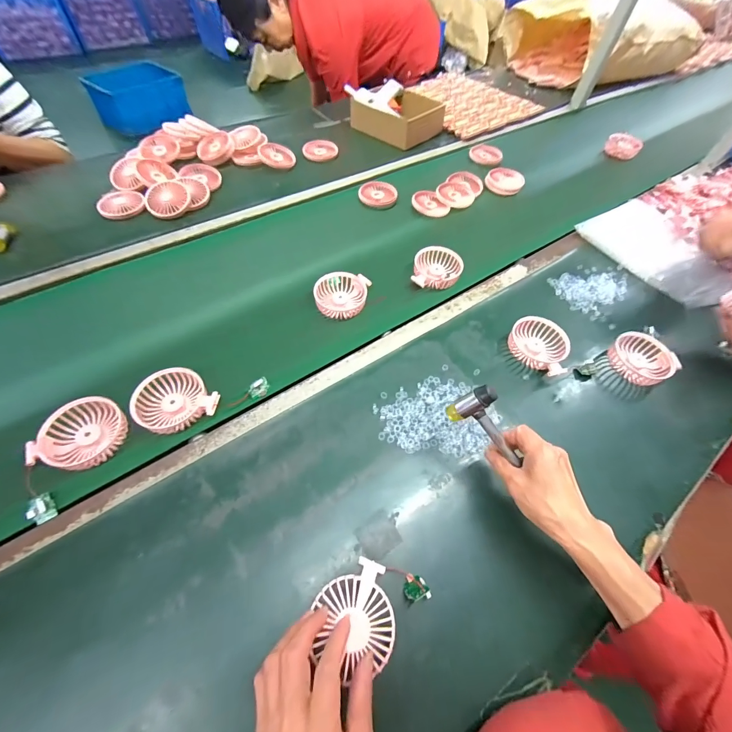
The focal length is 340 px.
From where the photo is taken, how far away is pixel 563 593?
378 mm

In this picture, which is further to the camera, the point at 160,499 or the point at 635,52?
the point at 635,52

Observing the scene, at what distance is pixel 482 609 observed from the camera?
37.1cm

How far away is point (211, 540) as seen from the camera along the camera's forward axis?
382mm

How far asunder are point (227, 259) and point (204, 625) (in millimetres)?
604

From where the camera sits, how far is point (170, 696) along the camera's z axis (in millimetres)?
324

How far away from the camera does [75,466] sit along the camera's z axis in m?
0.404

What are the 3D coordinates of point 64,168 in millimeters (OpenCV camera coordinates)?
(-706, -462, 792)

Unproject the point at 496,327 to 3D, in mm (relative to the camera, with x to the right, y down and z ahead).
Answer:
(222, -66, 574)

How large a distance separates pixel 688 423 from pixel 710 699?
37.8 cm

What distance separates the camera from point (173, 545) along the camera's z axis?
0.377 meters

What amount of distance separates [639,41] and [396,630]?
1798 millimetres

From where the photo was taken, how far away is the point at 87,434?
1.406 ft

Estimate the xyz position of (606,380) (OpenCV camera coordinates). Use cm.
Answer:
(39.0, 2.3, 54.8)

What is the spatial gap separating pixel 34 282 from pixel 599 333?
3.163ft

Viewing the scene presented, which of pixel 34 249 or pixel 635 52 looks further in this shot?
pixel 635 52

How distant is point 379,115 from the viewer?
88.9 cm

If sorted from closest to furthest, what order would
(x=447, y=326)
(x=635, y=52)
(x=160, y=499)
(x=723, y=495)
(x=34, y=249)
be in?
(x=160, y=499), (x=447, y=326), (x=34, y=249), (x=723, y=495), (x=635, y=52)

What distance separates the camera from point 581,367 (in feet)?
1.768

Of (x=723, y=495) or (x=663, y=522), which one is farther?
(x=723, y=495)

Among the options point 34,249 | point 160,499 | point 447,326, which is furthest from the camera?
point 34,249

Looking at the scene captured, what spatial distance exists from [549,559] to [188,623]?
0.400 meters

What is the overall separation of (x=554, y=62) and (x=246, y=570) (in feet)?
5.989
